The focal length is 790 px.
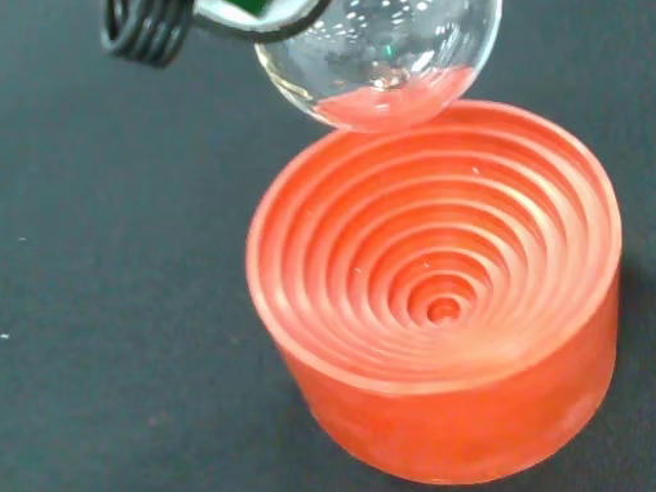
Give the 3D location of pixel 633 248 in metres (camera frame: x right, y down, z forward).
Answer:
(0.098, 0.001, 0.259)

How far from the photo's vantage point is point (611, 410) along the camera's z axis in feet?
0.753

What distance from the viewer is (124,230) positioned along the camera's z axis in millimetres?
311

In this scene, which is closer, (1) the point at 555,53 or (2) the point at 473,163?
(2) the point at 473,163

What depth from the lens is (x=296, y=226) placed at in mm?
226

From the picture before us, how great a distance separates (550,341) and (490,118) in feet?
0.229

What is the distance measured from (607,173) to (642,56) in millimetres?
61

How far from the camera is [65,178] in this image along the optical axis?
0.335m

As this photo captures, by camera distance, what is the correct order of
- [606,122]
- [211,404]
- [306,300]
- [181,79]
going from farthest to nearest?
[181,79]
[606,122]
[211,404]
[306,300]

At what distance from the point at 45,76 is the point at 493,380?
28.6 cm

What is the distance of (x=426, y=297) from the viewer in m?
0.244

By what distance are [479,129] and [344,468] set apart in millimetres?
107

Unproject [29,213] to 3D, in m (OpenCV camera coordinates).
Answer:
(-0.124, -0.013, 0.327)

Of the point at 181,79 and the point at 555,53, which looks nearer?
the point at 555,53

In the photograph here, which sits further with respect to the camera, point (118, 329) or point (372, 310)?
point (118, 329)

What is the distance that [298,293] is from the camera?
0.218 meters

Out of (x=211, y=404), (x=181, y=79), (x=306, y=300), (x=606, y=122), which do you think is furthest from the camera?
(x=181, y=79)

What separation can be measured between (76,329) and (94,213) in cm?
5.5

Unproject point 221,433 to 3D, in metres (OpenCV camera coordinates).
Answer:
(-0.034, 0.059, 0.251)

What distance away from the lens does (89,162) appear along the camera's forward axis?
33.9 cm

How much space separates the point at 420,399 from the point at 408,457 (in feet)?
0.108

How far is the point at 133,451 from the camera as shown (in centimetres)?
25.3

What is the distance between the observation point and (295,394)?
0.833ft
